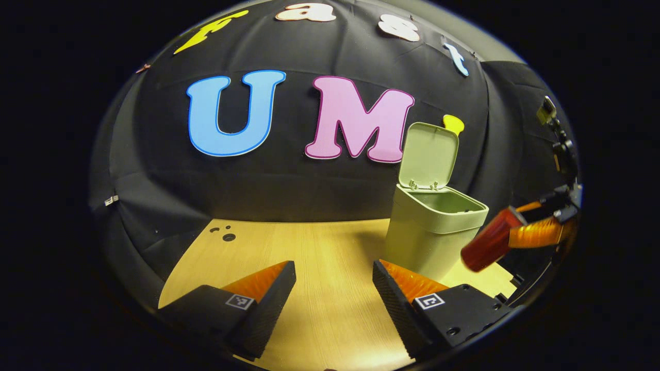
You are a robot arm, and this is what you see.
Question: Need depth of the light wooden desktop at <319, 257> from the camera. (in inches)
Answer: Approximately 19.1 inches.

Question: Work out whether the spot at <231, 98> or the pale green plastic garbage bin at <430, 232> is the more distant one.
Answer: The farther one is the spot at <231, 98>.

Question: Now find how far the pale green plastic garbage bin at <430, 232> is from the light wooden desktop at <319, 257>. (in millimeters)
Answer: 351 millimeters or so.

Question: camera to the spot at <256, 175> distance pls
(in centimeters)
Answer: It's 49.2 centimeters away.

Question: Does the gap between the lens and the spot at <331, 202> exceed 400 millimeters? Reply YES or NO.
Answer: YES.

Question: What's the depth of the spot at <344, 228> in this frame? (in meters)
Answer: 0.665 meters.

